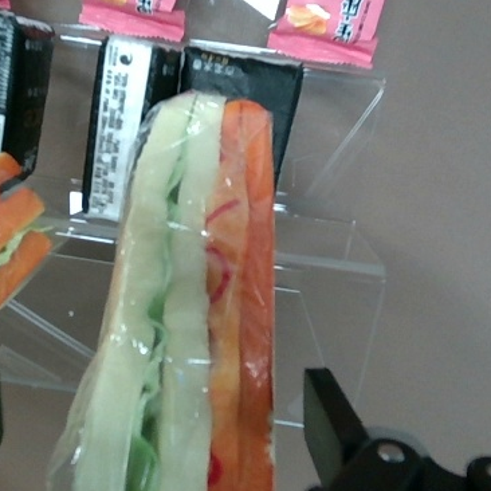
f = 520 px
The sideways correction needed to align the end effector with the sandwich at <184, 317> is 0.8 cm to the right.
In the gripper frame, the vertical correction needed to align with the sandwich at <184, 317> is 2.1 cm up.
